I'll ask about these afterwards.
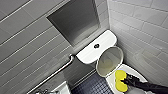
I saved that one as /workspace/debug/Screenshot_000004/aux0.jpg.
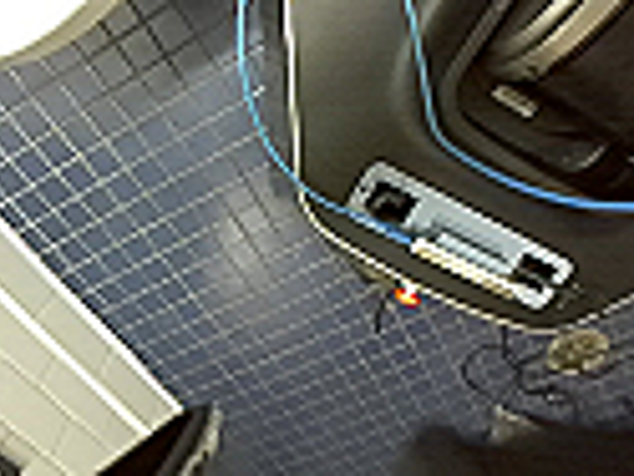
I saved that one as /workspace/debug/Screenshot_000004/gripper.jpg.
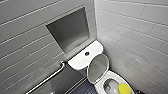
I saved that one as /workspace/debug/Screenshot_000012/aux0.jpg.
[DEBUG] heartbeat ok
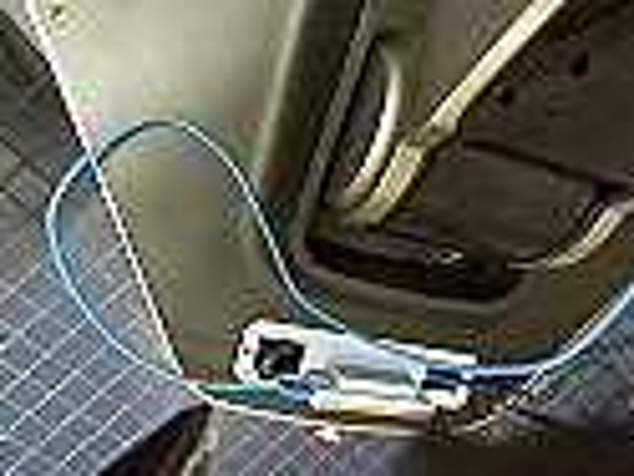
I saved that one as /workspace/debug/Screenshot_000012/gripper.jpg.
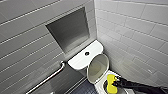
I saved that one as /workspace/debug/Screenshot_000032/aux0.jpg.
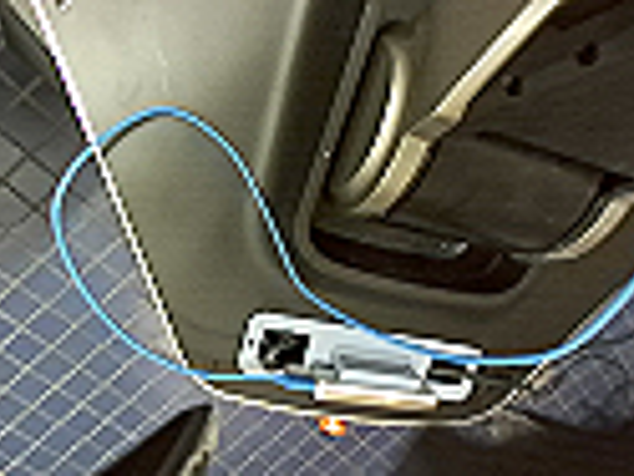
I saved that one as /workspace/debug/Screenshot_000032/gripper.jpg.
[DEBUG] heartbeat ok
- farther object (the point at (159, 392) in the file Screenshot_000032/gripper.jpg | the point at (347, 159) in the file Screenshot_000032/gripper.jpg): the point at (159, 392) in the file Screenshot_000032/gripper.jpg
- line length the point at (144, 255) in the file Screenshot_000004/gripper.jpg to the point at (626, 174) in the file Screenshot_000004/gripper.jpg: 675 millimeters
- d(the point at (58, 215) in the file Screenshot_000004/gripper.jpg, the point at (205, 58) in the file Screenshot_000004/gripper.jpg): 360 millimeters
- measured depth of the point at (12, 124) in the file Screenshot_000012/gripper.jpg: 542 millimeters
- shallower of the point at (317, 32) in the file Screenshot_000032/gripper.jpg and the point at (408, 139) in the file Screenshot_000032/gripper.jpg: the point at (408, 139) in the file Screenshot_000032/gripper.jpg
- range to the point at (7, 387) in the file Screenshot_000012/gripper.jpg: 637 millimeters
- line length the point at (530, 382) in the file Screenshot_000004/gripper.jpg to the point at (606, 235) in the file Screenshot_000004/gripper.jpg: 631 millimeters
